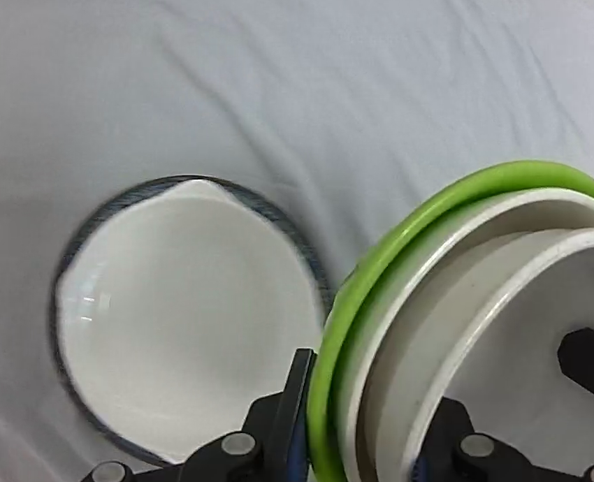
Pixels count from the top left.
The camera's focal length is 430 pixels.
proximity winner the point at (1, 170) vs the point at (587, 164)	the point at (1, 170)
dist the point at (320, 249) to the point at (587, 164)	28.9 centimeters
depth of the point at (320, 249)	27.8 centimeters
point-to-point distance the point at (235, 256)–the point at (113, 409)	12.6 centimeters
